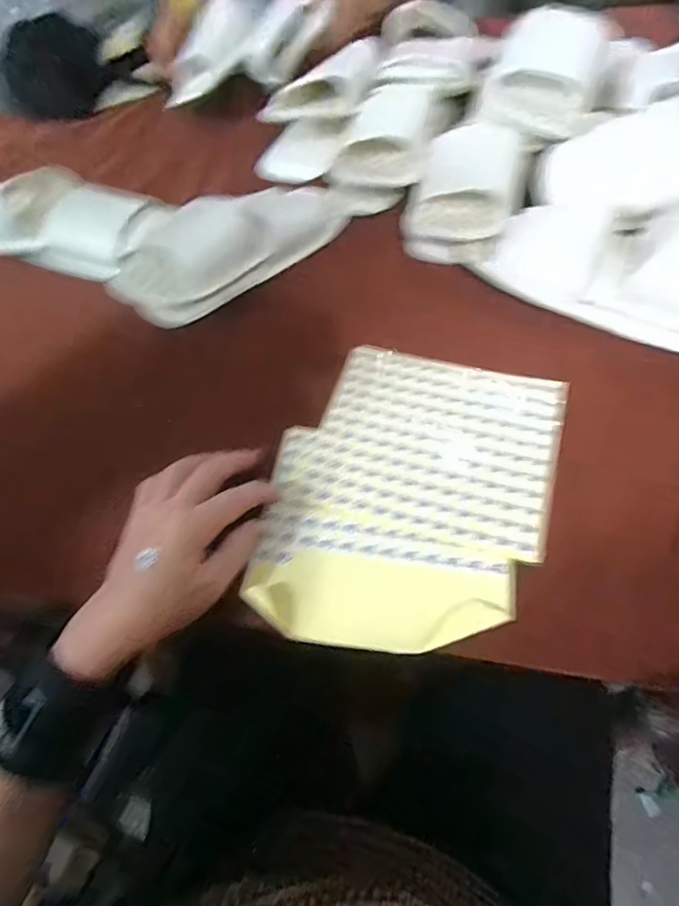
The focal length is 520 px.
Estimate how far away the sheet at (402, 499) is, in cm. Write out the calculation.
Edge pixels: (429, 358), (375, 652)
Physical span across the line of sight ≈ 21.5 cm
Span in the image = √((429 − 375)² + (652 − 358)²) = 299 px
Depth = focal length × physical span / span in the image = 520 × 21.5 / 299 = 37.4 cm
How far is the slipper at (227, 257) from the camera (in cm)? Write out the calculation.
Edge pixels: (121, 302), (321, 188)
Physical span across the line of sight ≈ 22.0 cm
Span in the image = √((321 − 121)² + (302 − 188)²) = 230 px
Depth = focal length × physical span / span in the image = 520 × 22.0 / 230 = 49.7 cm
